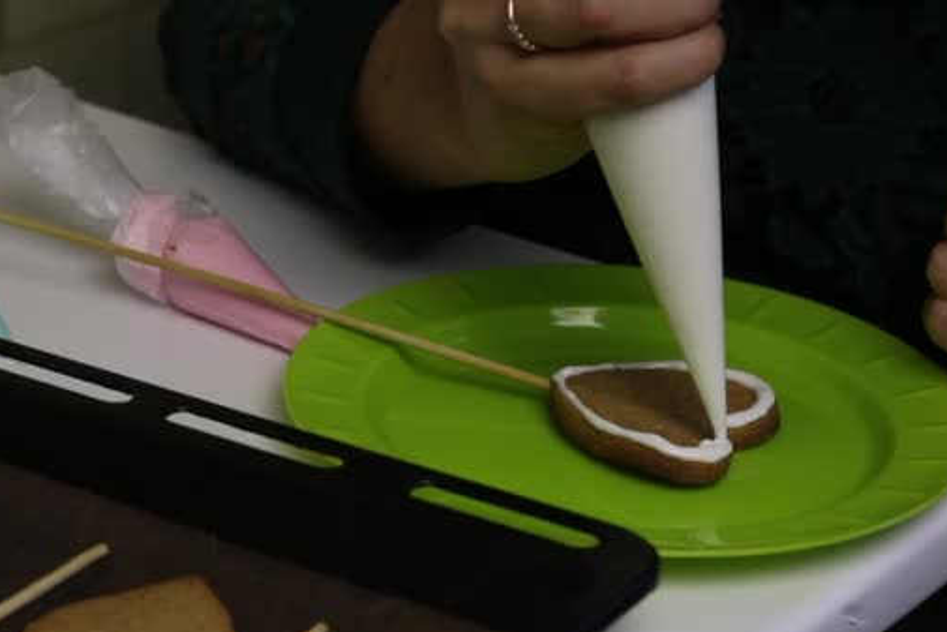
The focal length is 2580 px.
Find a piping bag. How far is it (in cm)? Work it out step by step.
Pixel: (676, 222)
Opposite edges: (649, 105), (721, 439)
Span in the image = √((721 - 649)² + (439 - 105)²) = 342 px
Physical span ≈ 10.6 cm
Distance = focal length · physical span / span in the image = 2580 · 10.6 / 342 = 80.0 cm
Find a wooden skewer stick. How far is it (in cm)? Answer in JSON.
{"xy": [235, 287], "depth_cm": 89.7}
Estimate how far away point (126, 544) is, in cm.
75.5
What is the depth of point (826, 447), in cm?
84.2
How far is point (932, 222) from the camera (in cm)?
99.0
